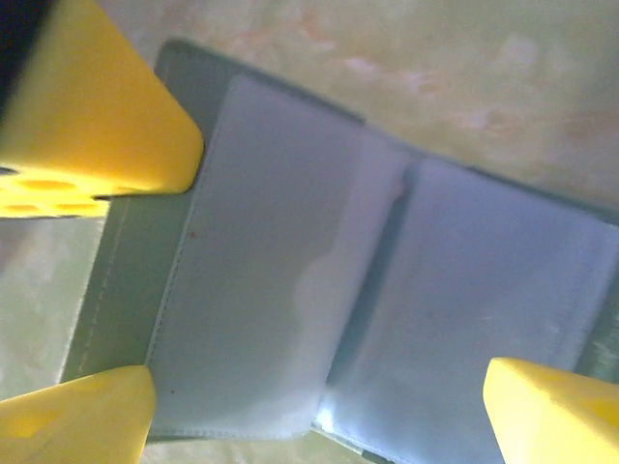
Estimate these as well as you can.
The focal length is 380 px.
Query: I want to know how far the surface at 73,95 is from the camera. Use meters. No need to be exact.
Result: 0.06 meters
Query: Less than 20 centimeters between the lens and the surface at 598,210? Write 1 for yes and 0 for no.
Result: 1
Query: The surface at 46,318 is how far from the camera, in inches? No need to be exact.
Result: 9 inches
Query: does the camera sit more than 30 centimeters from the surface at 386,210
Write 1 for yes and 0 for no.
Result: 0
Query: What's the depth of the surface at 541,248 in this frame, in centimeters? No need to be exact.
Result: 12 centimeters
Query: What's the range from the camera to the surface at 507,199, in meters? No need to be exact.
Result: 0.12 meters
